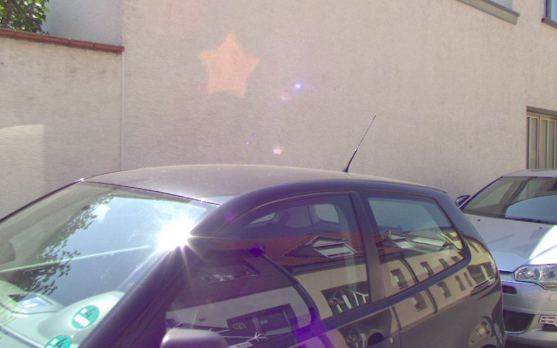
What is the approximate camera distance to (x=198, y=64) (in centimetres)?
497

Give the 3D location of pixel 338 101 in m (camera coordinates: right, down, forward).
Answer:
(0.67, -0.79, 6.37)

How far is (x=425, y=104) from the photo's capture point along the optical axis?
25.1ft

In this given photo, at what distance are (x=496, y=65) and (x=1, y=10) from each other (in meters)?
7.54

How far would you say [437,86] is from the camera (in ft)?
25.8

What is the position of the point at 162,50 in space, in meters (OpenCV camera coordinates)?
(-1.01, -1.02, 4.68)

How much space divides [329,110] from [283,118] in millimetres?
755

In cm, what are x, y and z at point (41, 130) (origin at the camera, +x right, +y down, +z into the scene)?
(-175, -31, 392)

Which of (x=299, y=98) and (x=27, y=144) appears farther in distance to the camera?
(x=299, y=98)

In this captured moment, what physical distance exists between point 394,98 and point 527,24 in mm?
4289

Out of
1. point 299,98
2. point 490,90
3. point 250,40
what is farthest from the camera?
point 490,90

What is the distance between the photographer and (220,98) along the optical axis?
203 inches

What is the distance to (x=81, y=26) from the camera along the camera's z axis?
4.92m

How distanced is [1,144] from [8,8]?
122 cm

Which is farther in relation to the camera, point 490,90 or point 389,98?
point 490,90

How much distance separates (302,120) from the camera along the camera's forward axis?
5.95 metres

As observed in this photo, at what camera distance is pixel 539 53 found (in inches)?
410

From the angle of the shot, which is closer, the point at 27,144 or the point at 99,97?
the point at 27,144

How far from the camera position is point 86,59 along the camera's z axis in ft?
13.8

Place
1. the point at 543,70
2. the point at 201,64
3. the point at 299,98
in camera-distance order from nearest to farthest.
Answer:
the point at 201,64 < the point at 299,98 < the point at 543,70

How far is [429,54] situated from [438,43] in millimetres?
288

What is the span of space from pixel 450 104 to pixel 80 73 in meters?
5.63

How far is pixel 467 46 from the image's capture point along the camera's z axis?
8.42 m
